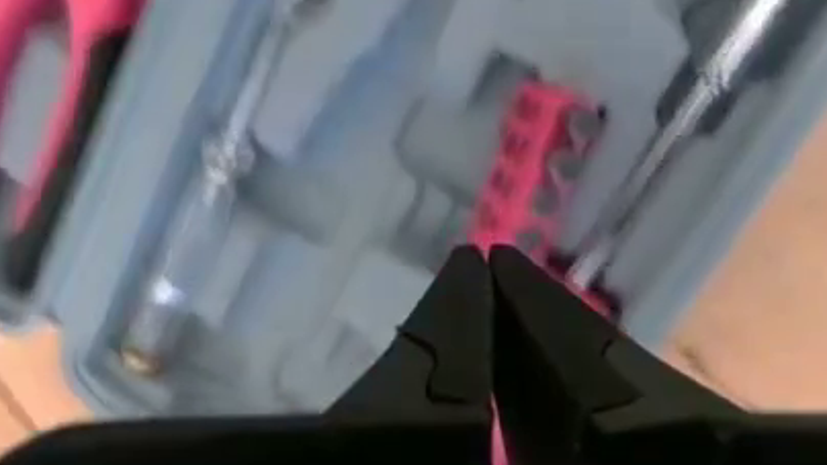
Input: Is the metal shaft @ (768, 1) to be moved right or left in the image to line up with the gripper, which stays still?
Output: left
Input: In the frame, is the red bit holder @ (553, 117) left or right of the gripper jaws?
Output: right
